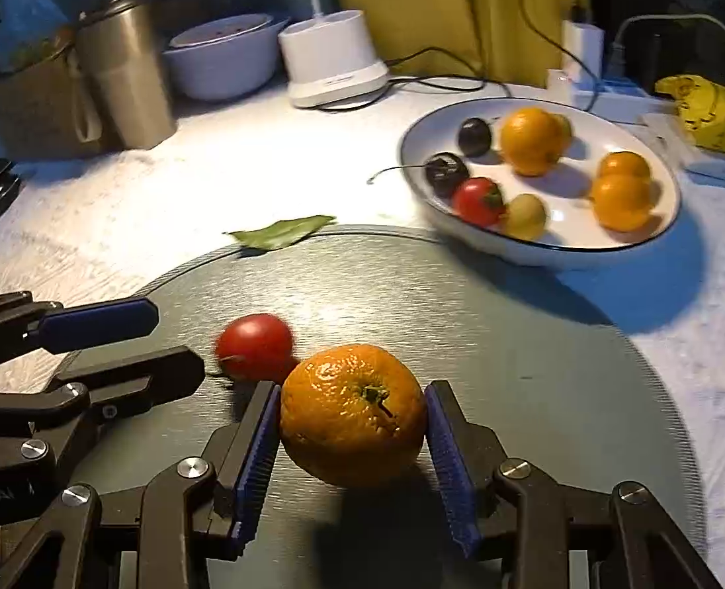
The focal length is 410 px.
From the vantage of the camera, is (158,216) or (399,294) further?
(158,216)

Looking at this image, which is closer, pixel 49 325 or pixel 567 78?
pixel 49 325

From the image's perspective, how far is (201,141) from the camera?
1.137 ft

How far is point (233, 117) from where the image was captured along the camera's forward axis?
1.236 ft

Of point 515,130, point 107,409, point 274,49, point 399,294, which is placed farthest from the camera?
point 274,49

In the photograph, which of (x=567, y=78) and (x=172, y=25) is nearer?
(x=567, y=78)

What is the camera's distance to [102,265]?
241 mm

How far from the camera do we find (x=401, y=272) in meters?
0.204

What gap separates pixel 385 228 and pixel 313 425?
0.482ft

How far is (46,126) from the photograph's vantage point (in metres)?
0.341

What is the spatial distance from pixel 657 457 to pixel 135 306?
224mm

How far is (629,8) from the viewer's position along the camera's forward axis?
285 mm

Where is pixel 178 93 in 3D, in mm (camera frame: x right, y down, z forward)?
(-215, -234, 402)

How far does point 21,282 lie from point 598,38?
53.5 cm

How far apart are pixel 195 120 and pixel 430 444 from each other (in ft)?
1.360

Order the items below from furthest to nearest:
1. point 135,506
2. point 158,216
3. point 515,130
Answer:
point 158,216 → point 515,130 → point 135,506

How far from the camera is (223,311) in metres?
0.200

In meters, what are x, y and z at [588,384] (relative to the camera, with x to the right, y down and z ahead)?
(0.093, 0.037, 0.147)

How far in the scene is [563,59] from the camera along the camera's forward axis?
0.321 m

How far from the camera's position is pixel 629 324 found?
0.165 metres

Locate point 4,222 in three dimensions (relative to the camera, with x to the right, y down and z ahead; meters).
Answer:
(-0.388, -0.075, 0.312)

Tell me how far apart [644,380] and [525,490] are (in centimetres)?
11.4
